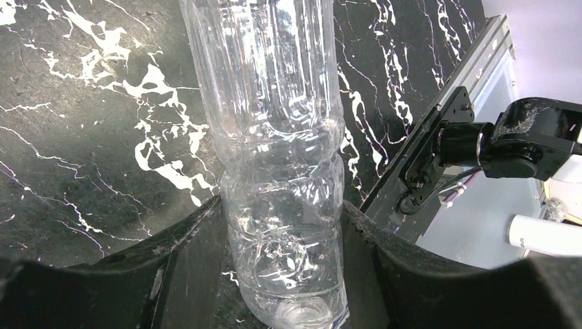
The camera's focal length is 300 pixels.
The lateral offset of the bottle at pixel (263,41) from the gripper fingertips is 0.6 centimetres left.
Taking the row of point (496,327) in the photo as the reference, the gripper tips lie above it.
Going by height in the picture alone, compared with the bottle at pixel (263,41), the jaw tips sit lower.
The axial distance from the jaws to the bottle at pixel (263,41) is 1.9 centimetres.
